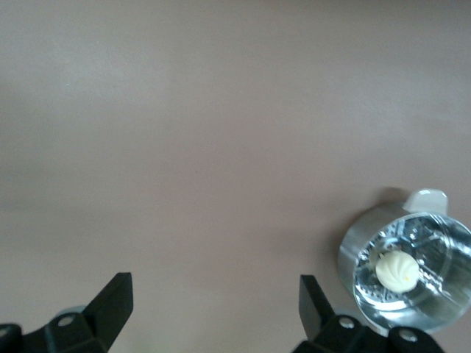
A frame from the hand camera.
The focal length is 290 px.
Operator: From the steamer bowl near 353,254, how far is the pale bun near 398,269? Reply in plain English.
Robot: The steamer bowl near 353,254 and the pale bun near 398,269 sit about 10.7 centimetres from each other.
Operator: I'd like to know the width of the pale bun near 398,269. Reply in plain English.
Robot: A grasp on the pale bun near 398,269 requires a jaw opening of about 8.1 centimetres.
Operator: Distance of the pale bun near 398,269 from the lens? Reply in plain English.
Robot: From where the picture was taken, the pale bun near 398,269 is about 53.6 centimetres away.
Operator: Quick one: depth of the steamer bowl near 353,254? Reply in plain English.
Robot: Along the camera's viewing axis, the steamer bowl near 353,254 is 51.0 centimetres out.
